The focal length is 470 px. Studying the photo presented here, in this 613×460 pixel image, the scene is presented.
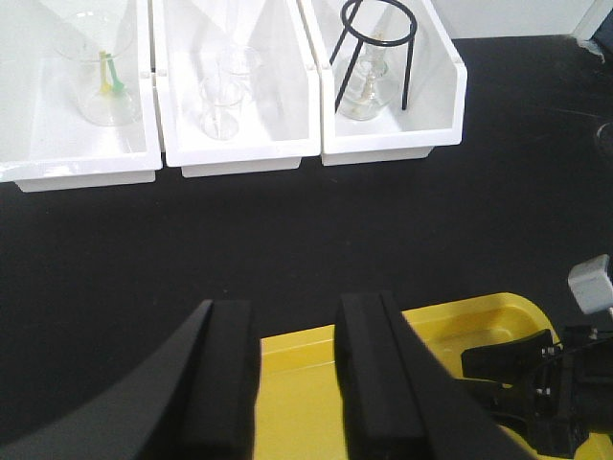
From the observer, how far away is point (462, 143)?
0.600 m

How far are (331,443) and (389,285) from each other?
0.159 m

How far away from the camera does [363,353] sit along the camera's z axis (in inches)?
3.55

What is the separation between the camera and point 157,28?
0.476m

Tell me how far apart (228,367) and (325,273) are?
1.298 ft

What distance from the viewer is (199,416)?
3.02 inches

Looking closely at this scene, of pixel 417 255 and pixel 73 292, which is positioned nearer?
pixel 73 292

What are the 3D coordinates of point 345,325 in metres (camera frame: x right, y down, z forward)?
(0.010, 0.025, 0.101)

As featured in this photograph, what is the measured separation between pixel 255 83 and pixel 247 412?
0.545 meters

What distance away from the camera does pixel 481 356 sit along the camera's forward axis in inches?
15.21

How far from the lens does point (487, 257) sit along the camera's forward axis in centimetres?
51.4

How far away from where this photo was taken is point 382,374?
84 millimetres

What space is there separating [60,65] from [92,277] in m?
0.264

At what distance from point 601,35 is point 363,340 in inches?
32.85

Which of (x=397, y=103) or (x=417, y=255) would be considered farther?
(x=397, y=103)

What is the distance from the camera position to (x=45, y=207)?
48.4 centimetres

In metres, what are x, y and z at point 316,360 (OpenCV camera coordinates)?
(0.018, 0.134, 0.422)

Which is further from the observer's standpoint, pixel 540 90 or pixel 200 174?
pixel 540 90

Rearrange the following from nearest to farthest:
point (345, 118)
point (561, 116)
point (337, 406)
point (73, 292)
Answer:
point (337, 406) < point (73, 292) < point (345, 118) < point (561, 116)

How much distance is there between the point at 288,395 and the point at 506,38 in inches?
24.33

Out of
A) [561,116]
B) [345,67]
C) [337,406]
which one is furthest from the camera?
[561,116]

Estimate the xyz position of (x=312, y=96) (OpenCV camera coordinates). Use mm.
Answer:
(16, -113, 470)

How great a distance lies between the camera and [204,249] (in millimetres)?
480
